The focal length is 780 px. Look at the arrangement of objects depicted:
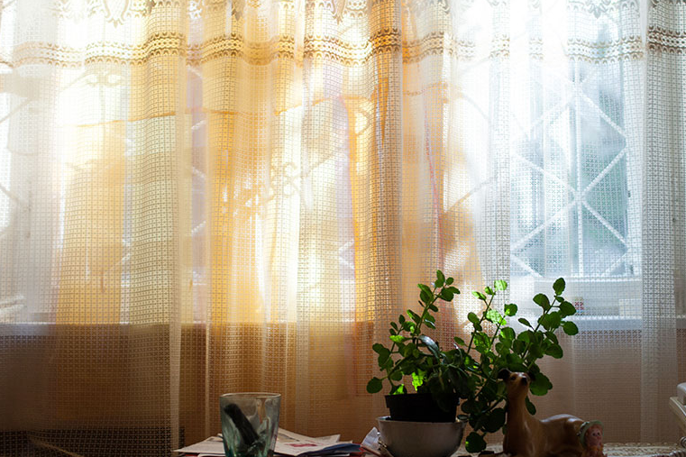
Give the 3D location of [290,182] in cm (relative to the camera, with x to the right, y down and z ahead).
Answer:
(-14, -12, 210)

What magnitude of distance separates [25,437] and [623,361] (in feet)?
5.19

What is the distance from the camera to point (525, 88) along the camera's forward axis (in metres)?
2.04

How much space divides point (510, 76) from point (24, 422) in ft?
5.16

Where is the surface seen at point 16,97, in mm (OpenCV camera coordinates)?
(-882, -356, 2208)

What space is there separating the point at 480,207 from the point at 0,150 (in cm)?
131

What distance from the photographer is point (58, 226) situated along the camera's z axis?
218cm

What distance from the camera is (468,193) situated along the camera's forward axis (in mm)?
2012

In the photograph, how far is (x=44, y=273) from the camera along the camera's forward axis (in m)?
2.17

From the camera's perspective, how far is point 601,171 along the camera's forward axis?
2020mm

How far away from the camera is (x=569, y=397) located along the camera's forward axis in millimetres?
1974

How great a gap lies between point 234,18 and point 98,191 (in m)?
0.59

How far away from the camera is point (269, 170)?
2.10 m

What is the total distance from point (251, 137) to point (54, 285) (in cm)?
66

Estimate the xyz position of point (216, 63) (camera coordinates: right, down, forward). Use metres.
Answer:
(-0.34, -0.44, 2.14)

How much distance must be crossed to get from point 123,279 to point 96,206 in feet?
0.68

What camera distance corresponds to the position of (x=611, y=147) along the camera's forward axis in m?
2.02

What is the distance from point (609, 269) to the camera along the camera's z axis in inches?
79.1
